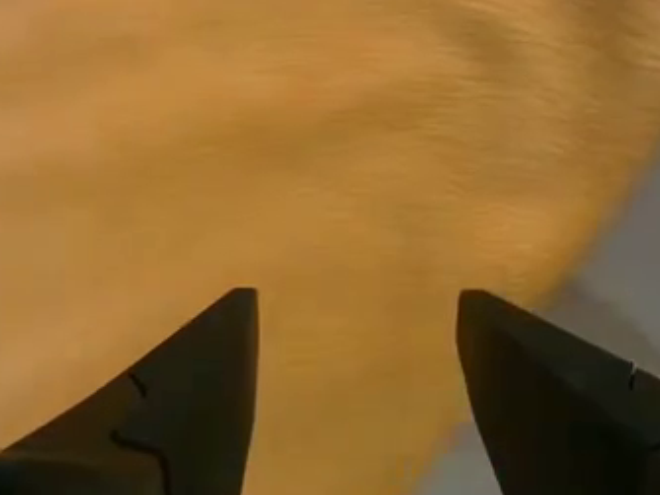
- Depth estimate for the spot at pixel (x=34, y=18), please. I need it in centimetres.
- 16.3 cm
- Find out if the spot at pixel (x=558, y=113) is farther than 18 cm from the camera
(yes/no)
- no
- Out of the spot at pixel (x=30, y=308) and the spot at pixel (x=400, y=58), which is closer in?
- the spot at pixel (x=400, y=58)
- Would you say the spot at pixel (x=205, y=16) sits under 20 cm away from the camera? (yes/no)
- yes
